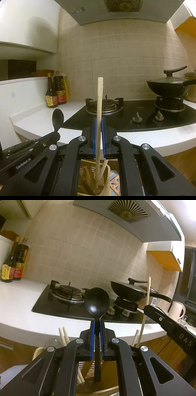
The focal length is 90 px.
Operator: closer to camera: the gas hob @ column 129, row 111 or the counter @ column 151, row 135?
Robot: the counter
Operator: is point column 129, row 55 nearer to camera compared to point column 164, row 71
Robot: no
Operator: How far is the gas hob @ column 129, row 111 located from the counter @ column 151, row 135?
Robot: 0.222 meters
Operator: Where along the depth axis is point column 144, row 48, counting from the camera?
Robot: 0.638 meters
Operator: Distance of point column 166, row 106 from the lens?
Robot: 0.413 meters
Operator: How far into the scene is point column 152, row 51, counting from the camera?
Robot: 0.622 meters
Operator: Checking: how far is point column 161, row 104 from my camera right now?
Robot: 0.446 meters
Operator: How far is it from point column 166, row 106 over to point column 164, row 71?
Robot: 0.214 meters
